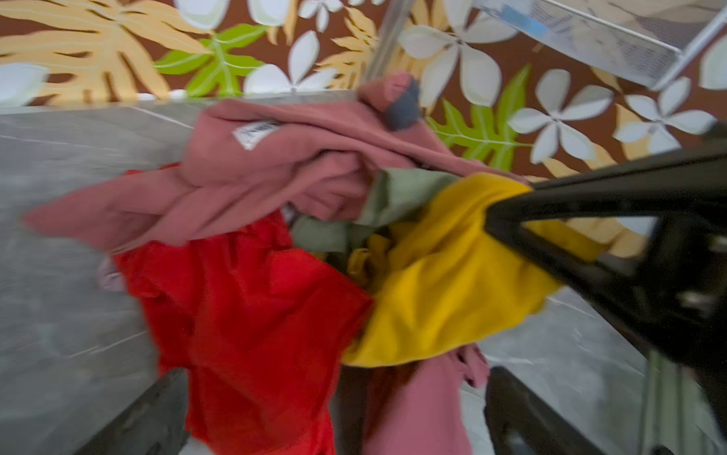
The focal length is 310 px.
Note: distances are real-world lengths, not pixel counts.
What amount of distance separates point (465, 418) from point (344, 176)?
27.9 centimetres

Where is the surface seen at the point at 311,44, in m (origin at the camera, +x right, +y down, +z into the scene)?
(-0.104, -0.339, 0.584)

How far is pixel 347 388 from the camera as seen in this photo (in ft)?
0.962

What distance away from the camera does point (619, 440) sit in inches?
16.20

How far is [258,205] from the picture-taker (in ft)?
0.700

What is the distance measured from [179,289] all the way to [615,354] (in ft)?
2.008

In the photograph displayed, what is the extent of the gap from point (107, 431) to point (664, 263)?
0.562 ft

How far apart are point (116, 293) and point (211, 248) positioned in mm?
111

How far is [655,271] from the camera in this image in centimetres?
12.2

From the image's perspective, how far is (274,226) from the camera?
242 mm

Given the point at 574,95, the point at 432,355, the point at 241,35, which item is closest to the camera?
the point at 432,355

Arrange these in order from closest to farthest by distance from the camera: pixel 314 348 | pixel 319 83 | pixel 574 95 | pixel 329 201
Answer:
pixel 314 348, pixel 329 201, pixel 574 95, pixel 319 83

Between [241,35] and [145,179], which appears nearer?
[145,179]

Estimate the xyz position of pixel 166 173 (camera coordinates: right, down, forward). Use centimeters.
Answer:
(-16.3, -4.2, 23.9)

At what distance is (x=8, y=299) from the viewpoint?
220 millimetres

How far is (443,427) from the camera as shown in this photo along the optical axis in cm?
25.0

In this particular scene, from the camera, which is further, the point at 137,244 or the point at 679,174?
the point at 137,244

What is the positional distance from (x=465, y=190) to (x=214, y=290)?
0.566 ft

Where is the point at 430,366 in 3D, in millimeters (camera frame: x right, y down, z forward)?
(48, 96, 239)

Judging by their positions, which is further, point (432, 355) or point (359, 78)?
point (359, 78)

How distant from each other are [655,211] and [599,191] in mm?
15

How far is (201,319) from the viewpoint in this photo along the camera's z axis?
0.203 meters

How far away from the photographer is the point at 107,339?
0.235 m
